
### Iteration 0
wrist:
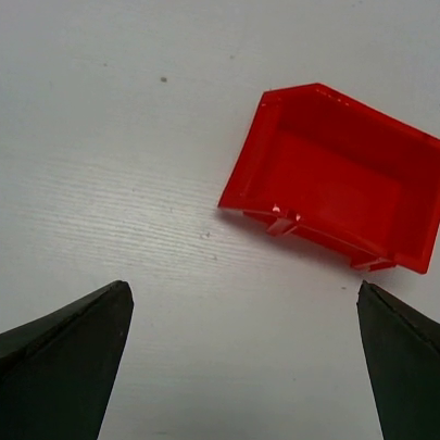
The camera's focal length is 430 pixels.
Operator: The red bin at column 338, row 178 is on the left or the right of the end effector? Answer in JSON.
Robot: {"result": "right"}
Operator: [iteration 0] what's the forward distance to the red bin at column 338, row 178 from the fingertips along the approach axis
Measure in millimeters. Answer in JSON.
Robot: {"result_mm": 242}

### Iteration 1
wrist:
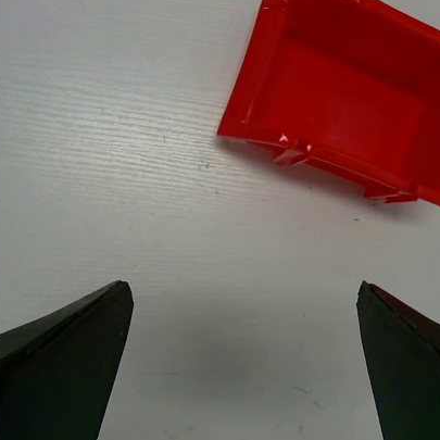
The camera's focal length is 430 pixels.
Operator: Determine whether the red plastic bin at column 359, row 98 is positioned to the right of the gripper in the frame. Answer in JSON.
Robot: {"result": true}
